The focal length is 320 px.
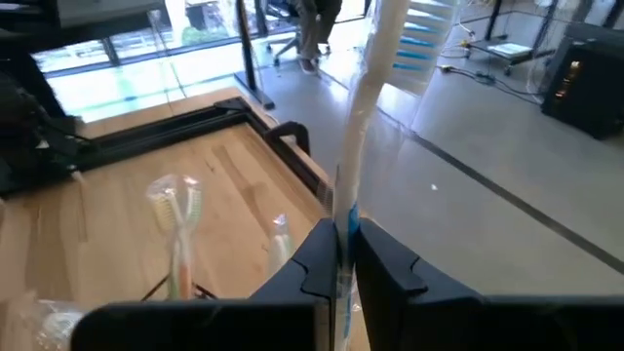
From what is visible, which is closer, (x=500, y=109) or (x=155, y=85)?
(x=500, y=109)

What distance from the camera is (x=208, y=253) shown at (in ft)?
1.338

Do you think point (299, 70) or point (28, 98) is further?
point (299, 70)

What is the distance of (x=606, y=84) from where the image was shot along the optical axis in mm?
2023

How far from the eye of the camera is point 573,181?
1.812 m

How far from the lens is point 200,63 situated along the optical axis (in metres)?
3.157

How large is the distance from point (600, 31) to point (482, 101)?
80.2 centimetres

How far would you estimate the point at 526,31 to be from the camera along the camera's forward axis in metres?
3.385

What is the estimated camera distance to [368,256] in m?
0.080

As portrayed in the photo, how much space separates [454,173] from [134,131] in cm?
174.6

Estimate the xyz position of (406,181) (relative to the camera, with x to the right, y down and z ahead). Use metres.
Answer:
(0.512, 0.040, 1.844)

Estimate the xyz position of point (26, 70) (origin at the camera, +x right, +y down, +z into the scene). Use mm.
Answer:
(-697, -249, 749)

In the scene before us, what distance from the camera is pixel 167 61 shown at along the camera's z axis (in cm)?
320.2

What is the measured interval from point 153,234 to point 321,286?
1.435 ft

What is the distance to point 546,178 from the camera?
1839 mm

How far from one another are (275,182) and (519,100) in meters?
2.755

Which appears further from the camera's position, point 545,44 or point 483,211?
point 545,44
